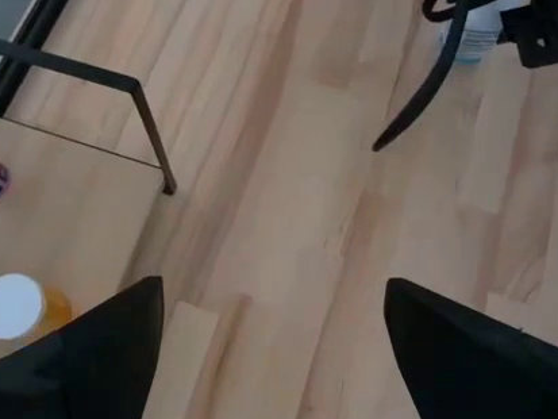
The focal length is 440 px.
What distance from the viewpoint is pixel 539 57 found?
0.351 metres

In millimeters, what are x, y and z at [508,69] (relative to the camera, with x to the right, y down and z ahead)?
(253, -154, 511)

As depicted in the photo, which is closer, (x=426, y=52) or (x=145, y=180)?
(x=145, y=180)

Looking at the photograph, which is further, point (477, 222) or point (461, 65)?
point (461, 65)

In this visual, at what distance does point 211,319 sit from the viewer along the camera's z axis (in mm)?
402

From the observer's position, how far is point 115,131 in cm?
45.3

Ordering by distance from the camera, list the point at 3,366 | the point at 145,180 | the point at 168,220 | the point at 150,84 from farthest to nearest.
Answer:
1. the point at 150,84
2. the point at 168,220
3. the point at 145,180
4. the point at 3,366

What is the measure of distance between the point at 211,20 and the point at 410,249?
0.334 meters

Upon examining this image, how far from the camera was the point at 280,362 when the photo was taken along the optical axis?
395 millimetres

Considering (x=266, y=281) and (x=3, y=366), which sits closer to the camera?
(x=3, y=366)

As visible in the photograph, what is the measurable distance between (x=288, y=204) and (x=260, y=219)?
0.107ft

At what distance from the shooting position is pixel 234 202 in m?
0.440

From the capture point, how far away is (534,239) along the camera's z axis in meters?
0.451

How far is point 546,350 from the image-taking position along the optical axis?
0.237ft

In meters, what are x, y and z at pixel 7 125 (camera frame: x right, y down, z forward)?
(-0.259, -0.081, 0.397)

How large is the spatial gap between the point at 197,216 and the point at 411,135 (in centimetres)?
24.0

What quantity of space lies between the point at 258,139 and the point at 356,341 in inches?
8.76

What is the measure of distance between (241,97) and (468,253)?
11.05 inches

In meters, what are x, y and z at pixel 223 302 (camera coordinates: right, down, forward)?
(-0.053, 0.088, 0.408)

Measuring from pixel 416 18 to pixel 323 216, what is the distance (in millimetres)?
268

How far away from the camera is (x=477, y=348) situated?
75mm

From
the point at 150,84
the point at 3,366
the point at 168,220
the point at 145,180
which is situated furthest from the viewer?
the point at 150,84

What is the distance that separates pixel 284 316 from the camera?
16.08 inches
